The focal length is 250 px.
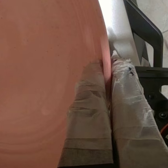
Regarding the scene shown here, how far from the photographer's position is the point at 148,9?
0.639 m

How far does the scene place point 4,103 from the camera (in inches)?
8.24

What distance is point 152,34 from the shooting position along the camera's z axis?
44.9cm

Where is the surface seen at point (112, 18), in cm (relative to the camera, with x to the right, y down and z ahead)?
(5.0, -11.4, 43.7)

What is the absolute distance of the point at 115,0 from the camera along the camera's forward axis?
16.76 inches

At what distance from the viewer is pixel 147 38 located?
465 mm

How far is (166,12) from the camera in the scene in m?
0.625

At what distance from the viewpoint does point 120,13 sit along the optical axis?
0.437 m

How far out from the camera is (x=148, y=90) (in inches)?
10.61

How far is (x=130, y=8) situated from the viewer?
1.433 feet
